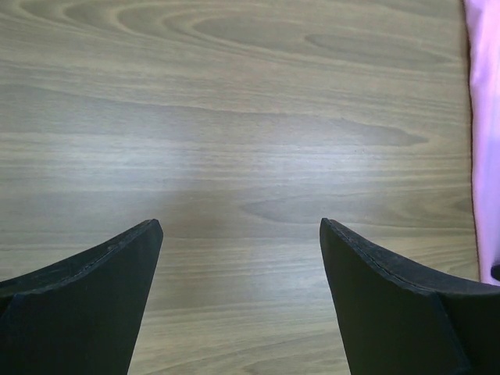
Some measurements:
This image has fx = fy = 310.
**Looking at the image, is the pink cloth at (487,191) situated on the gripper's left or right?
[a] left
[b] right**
b

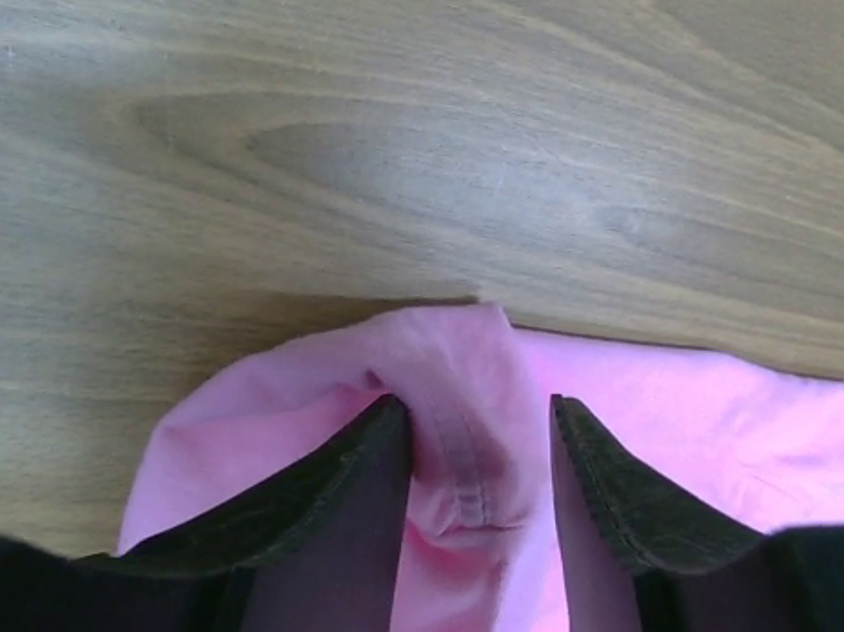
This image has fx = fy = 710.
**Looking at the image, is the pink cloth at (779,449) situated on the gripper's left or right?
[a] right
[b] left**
a

